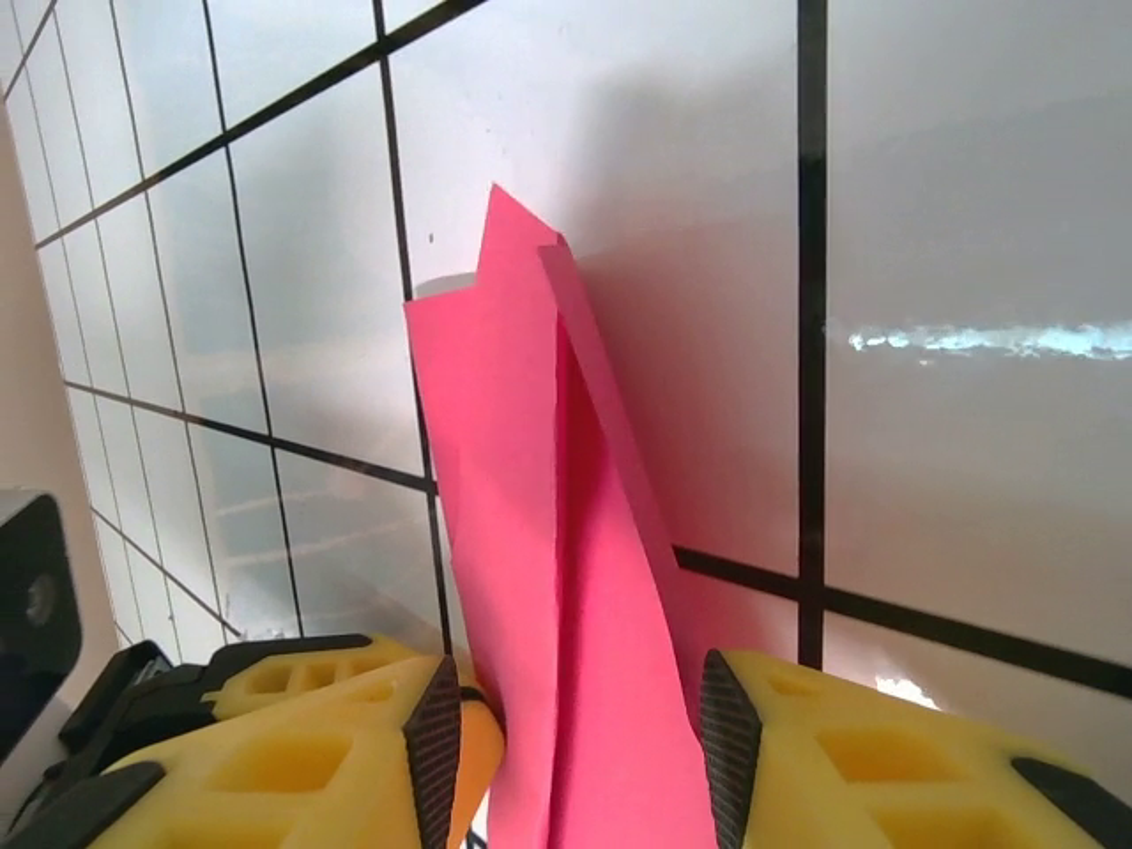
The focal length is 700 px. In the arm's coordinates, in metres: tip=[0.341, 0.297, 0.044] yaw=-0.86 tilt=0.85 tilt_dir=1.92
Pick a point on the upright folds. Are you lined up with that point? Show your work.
Upright folds: at (549, 531)
Where the gripper would land if lowered vertically: (719, 614)
Offset right in the image ≈ -0.033 m
Offset up in the image ≈ 0.009 m
Image right, in the arm's axes = (cos(yaw), sin(yaw)) = (cos(-0.86), sin(-0.86)) = (0.652, -0.758)
Image up, in the arm's axes = (-sin(yaw), cos(yaw)) = (0.758, 0.652)
Move = offset right × image right + offset up × image up = -0.033 × (0.652, -0.758) + 0.009 × (0.758, 0.652) = (-0.015, 0.031) m
Goal = tip + move = (0.341, 0.297) + (-0.015, 0.031) = (0.326, 0.328) m
Distance to move = √((-0.015)² + 0.031²) = 0.034 m
Lined up (within 0.02 m)? 0.034 ≥ 0.02, so no
